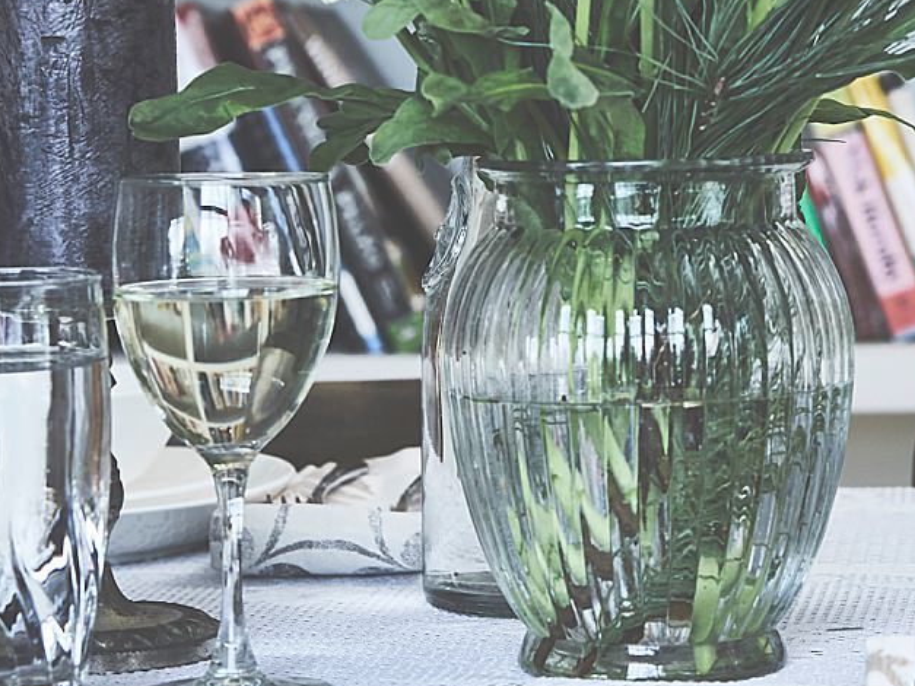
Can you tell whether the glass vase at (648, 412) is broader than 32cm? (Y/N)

N

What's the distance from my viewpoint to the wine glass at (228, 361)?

About 111.3cm

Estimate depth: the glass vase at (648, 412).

About 111.7cm

